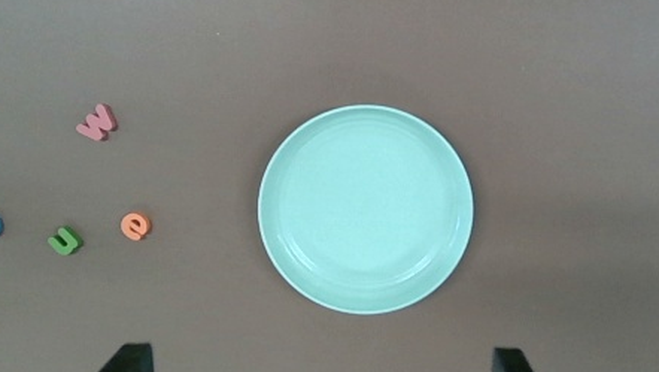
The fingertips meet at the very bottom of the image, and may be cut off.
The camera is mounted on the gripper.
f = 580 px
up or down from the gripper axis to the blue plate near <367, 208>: Down.
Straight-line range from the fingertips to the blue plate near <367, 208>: 39 cm.
